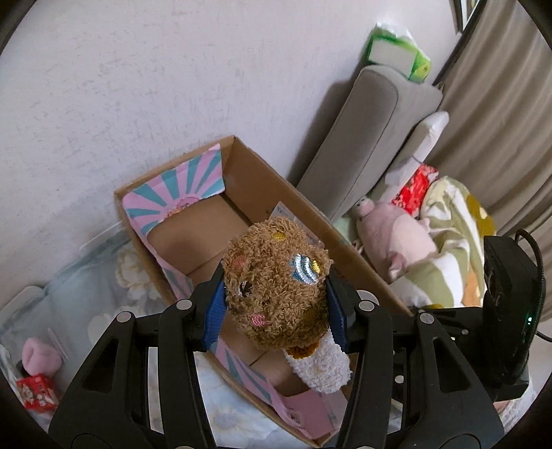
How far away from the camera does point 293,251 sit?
0.330ft

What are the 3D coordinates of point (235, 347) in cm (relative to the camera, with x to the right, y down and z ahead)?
(-4.4, 13.6, 20.3)

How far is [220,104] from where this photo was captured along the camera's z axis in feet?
0.681

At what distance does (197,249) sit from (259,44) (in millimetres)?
252

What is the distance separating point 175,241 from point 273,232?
18.8cm

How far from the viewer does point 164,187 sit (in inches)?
8.54

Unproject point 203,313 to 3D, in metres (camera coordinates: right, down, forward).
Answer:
(-0.027, 0.034, 0.072)

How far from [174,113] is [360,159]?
0.260 metres

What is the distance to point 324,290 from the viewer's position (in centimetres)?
9.4

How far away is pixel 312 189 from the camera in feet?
1.312

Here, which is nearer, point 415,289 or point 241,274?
point 241,274

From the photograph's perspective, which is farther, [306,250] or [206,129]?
[206,129]

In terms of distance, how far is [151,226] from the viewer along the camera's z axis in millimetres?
235

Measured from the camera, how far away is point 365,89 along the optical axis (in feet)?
0.752

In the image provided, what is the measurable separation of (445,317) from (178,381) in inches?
7.19

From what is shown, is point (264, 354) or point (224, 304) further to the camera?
point (264, 354)

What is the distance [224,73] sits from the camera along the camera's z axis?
0.574 feet
